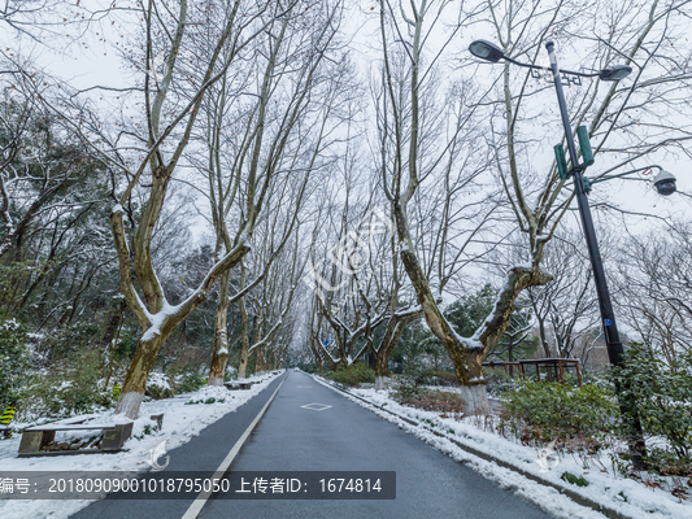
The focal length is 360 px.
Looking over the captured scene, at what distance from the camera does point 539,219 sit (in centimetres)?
1010

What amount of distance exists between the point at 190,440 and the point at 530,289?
2279cm

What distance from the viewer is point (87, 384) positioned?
31.5 ft

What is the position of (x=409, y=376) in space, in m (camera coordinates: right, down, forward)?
(2.51, 4.62, 14.02)

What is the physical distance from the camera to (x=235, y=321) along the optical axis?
1487 inches

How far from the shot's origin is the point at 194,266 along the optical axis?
29401mm

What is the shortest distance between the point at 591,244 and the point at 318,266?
2231 cm

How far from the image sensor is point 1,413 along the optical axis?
732cm

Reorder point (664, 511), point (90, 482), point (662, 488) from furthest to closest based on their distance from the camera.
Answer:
point (90, 482)
point (662, 488)
point (664, 511)

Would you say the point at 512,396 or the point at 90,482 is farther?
the point at 512,396

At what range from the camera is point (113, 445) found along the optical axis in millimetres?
5798

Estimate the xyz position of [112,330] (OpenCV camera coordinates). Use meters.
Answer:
(-13.69, 4.15, 21.35)

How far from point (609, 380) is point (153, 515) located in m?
5.65

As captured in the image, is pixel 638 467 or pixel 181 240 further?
pixel 181 240

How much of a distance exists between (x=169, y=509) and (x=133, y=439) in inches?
136

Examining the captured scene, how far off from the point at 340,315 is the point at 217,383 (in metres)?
21.2

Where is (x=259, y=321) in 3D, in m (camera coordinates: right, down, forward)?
(-6.03, 4.29, 25.08)

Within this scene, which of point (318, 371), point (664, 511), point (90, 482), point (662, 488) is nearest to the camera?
point (664, 511)

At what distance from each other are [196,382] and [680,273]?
73.5 feet

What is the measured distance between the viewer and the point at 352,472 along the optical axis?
5026mm

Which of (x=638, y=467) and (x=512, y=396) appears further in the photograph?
(x=512, y=396)

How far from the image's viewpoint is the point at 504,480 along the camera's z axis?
4.42m

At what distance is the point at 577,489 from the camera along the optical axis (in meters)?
3.81
